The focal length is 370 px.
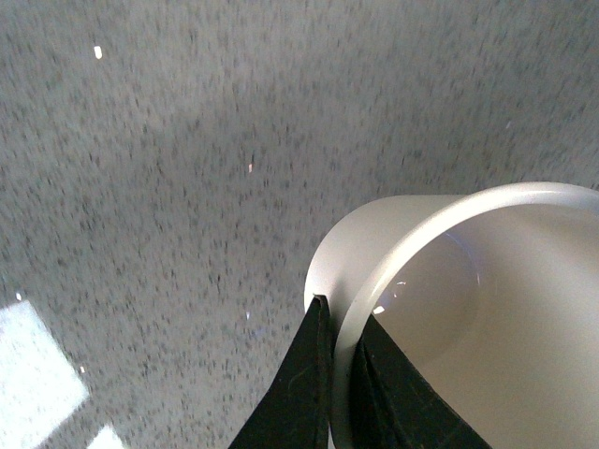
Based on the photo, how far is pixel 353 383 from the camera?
0.250 ft

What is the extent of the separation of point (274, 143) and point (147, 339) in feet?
0.446

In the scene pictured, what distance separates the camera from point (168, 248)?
21.5 centimetres

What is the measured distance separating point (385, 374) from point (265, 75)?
196 millimetres

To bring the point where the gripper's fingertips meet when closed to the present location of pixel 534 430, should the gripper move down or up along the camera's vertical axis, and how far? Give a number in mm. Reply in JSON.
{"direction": "down", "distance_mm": 44}

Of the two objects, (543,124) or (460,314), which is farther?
(543,124)

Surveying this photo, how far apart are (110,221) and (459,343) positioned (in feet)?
0.631

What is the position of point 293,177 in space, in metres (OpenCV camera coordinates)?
(-0.003, -0.031, 0.222)

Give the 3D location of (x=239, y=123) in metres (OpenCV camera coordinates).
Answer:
(-0.035, -0.063, 0.220)

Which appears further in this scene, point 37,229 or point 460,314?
point 37,229

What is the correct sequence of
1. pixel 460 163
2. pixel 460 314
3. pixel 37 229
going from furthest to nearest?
pixel 460 163 > pixel 37 229 > pixel 460 314

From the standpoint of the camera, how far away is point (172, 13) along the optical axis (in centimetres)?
21.7

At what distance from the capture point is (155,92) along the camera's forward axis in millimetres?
216

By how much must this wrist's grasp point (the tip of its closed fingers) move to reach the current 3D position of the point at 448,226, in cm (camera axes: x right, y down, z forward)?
(2.1, -2.2, -2.7)

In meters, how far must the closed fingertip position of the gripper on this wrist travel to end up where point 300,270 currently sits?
0.122

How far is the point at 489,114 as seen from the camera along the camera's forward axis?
234mm

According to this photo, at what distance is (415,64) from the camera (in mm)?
230

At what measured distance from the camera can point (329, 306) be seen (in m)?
0.094

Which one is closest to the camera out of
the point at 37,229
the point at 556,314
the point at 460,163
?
the point at 556,314

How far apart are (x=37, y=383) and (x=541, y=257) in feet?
0.845

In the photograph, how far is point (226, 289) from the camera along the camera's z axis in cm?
21.9

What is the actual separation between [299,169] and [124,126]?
10.4 centimetres

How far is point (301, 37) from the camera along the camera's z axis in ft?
0.735

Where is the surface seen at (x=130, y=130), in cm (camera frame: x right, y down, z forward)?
(-9.7, -5.7, 21.4)

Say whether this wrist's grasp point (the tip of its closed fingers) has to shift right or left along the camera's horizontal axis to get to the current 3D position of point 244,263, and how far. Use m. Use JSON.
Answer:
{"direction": "left", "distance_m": 0.041}

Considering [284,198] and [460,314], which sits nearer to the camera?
[460,314]

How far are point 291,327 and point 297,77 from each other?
0.150 m
